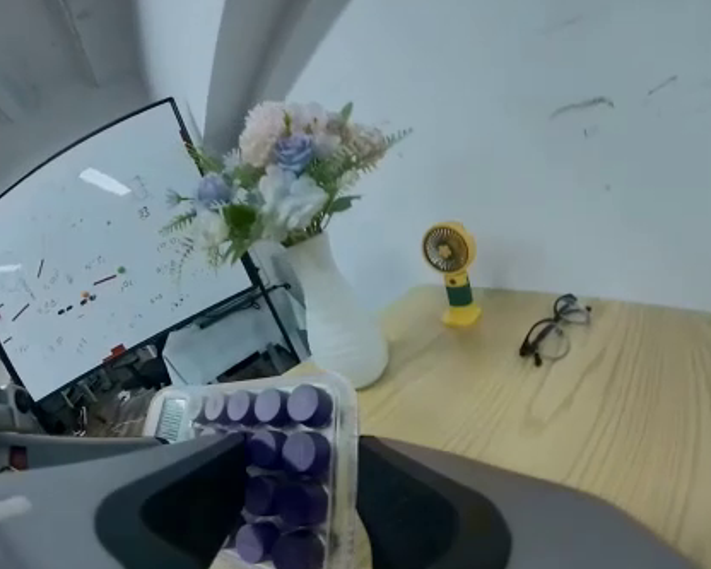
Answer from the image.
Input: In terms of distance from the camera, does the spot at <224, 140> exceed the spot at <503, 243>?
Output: Yes
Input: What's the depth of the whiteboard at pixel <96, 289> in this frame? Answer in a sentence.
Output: Seen from the camera, the whiteboard at pixel <96, 289> lies at a depth of 660 millimetres.
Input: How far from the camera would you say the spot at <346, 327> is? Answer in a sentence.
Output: From the viewpoint of this photo, the spot at <346, 327> is 291 millimetres away.
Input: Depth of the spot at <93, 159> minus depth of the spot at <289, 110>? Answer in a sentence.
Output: The additional distance from the camera to the spot at <93, 159>, beyond the spot at <289, 110>, is 393 millimetres.
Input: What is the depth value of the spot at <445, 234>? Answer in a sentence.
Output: The spot at <445, 234> lies at roughly 355 millimetres from the camera.
